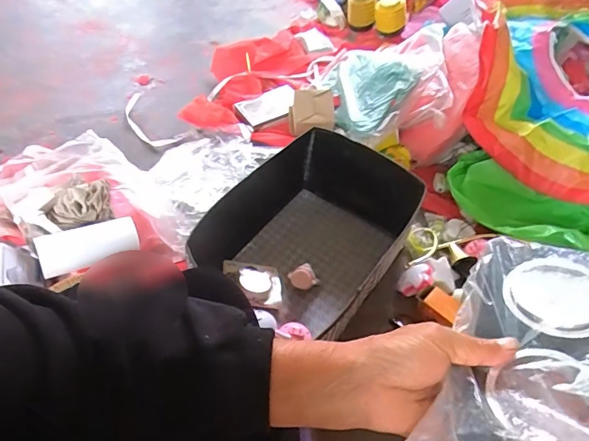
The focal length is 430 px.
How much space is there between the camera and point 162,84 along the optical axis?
4.201 feet

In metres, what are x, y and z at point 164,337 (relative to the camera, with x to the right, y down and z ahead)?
(-0.089, 0.079, 0.281)

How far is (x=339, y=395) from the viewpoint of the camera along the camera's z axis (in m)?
0.278

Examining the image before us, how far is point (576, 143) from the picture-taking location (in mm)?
975

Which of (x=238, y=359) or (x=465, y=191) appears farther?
(x=465, y=191)

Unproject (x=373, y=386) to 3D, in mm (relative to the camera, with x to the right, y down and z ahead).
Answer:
(49, 106, 276)

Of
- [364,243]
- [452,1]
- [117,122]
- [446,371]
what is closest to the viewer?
[446,371]

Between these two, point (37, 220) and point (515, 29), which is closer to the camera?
point (37, 220)

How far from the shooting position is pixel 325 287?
0.899 metres

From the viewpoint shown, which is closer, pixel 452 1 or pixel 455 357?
pixel 455 357

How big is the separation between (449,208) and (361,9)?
3.256ft

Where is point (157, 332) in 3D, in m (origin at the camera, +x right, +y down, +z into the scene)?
(-0.095, 0.076, 0.282)

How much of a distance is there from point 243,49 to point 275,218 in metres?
0.665

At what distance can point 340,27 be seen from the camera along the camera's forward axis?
5.497 ft

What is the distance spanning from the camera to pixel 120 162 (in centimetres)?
98.8

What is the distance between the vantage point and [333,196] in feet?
3.464

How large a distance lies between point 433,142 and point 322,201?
1.046 ft

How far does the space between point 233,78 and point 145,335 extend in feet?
3.774

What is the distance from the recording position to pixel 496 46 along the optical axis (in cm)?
100.4

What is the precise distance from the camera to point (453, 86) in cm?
110.3

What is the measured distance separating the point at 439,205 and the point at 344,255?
27.6cm

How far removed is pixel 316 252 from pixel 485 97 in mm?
528

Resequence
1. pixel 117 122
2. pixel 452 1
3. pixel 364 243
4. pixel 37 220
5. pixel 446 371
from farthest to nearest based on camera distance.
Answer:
pixel 452 1 > pixel 117 122 > pixel 364 243 > pixel 37 220 > pixel 446 371
